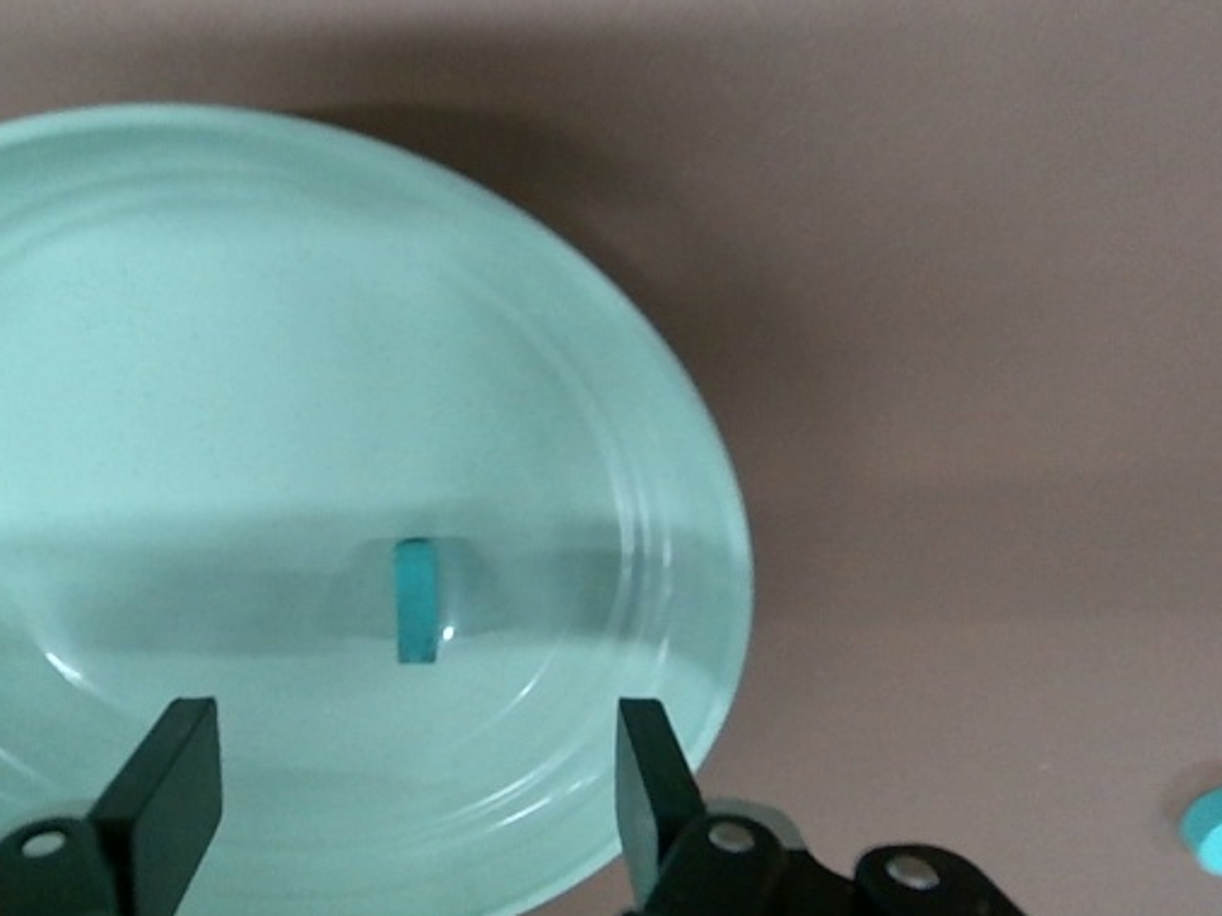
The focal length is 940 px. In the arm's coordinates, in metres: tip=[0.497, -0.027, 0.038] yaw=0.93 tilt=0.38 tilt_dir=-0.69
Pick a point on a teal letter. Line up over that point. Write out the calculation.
Teal letter: pixel (423, 599)
Going straight down, the gripper lands at: (426, 619)
Error right in the picture: about -0.002 m
Error up in the picture: about 0.004 m
Picture right, in the arm's axes = (cos(yaw), sin(yaw)) = (cos(0.93), sin(0.93)) = (0.598, 0.802)
Picture up, in the arm's axes = (-sin(yaw), cos(yaw)) = (-0.802, 0.598)
Move = error right * picture right + error up * picture up = -0.002 * (0.598, 0.802) + 0.004 * (-0.802, 0.598) = (-0.004, 0.001) m
Goal = tip + move = (0.497, -0.027) + (-0.004, 0.001) = (0.493, -0.026) m
Distance to move = sqrt((-0.004)^2 + 0.001^2) = 0.004 m
Lined up before moving (within 0.02 m)? 0.004 < 0.02, so yes
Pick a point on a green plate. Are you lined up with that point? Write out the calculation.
Green plate: pixel (61, 401)
Going straight down, the gripper lands at: (426, 619)
Error right in the picture: about -0.071 m
Error up in the picture: about 0.045 m
Picture right, in the arm's axes = (cos(yaw), sin(yaw)) = (cos(0.93), sin(0.93)) = (0.598, 0.802)
Picture up, in the arm's axes = (-sin(yaw), cos(yaw)) = (-0.802, 0.598)
Move = error right * picture right + error up * picture up = -0.071 * (0.598, 0.802) + 0.045 * (-0.802, 0.598) = (-0.079, -0.030) m
Goal = tip + move = (0.497, -0.027) + (-0.079, -0.030) = (0.418, -0.057) m
Distance to move = sqrt((-0.079)^2 + (-0.030)^2) = 0.085 m
Lined up (within 0.02 m)? 0.085 >= 0.02, so no
